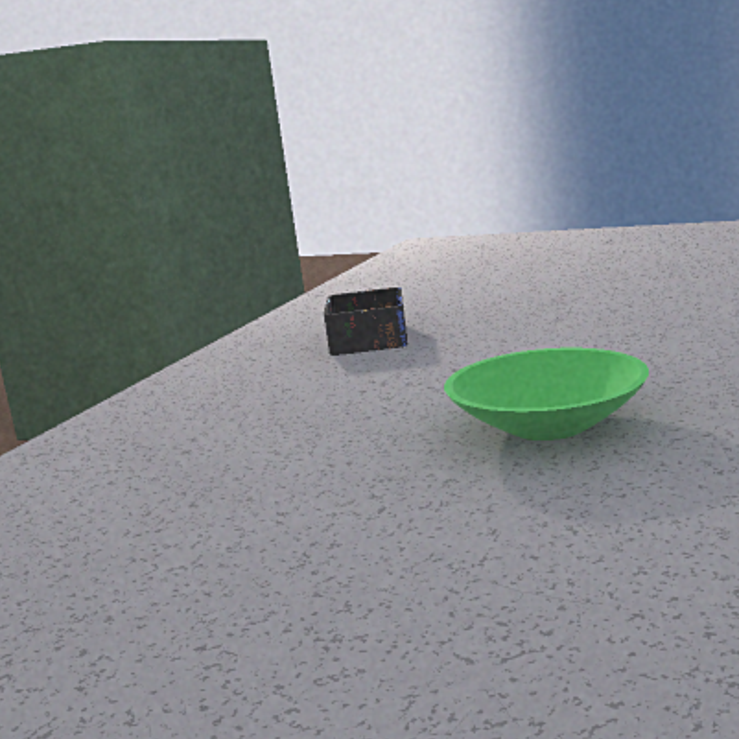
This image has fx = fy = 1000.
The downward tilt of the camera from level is 16 degrees.
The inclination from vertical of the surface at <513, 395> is 54 degrees.
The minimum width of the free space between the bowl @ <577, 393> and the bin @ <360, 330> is 7.0 inches.
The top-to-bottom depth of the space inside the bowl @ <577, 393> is 1.1 inches.
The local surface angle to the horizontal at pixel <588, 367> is 45 degrees.
